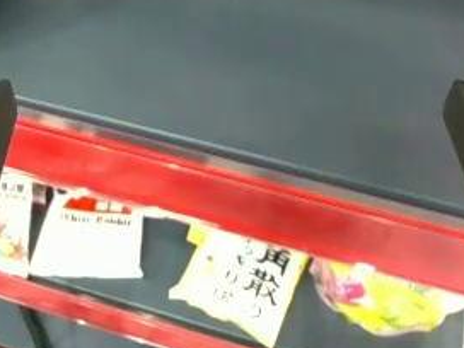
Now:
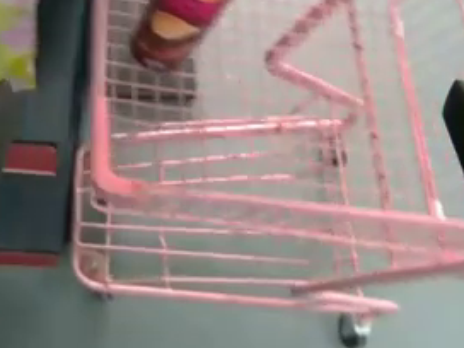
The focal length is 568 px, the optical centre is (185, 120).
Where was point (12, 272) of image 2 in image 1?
out of view
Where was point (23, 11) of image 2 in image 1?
out of view
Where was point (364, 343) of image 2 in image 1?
out of view
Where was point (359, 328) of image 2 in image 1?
out of view
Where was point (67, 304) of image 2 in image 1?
out of view
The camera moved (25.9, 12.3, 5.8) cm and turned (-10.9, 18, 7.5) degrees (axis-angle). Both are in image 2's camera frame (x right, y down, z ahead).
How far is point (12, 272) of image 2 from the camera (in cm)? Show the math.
Match in image 1: out of view, so can't triangulate
Depth by eye ≈ 106.5 cm
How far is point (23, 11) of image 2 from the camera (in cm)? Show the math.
Match in image 1: out of view, so can't triangulate
Depth by eye ≈ 53.4 cm
